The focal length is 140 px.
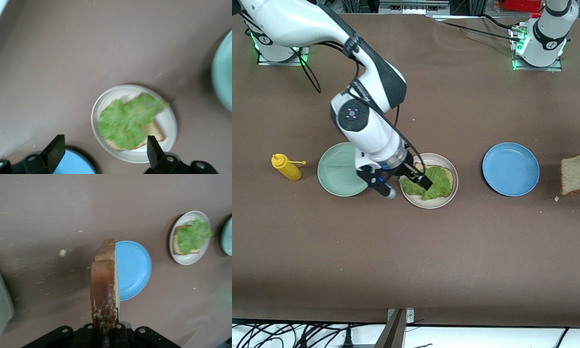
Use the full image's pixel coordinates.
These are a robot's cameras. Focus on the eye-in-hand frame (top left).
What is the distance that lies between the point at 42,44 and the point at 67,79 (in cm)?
11.4

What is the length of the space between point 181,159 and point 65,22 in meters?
0.426

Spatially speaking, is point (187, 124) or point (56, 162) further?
point (187, 124)

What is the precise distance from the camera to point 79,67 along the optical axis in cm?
35.4

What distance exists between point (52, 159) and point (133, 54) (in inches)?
9.52

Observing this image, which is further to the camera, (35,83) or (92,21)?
(35,83)

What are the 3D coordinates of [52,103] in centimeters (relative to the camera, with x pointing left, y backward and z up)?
(19.2, -41.8, -4.9)

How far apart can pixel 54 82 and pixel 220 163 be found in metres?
0.446

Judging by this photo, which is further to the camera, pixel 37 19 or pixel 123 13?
pixel 37 19

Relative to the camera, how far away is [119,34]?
29.9 centimetres

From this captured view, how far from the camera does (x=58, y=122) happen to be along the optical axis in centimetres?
43.1

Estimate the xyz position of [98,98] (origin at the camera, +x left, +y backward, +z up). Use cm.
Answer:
(4.7, -35.9, -2.7)

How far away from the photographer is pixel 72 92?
382 millimetres

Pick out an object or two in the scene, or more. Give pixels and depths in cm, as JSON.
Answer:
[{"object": "lettuce", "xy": [124, 122], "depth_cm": 32.6}, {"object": "bread", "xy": [155, 131], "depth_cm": 30.8}]

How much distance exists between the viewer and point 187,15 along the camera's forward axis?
250 millimetres

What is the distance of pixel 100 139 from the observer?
362mm

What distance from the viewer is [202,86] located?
10.66 inches

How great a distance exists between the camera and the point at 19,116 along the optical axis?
0.486 meters
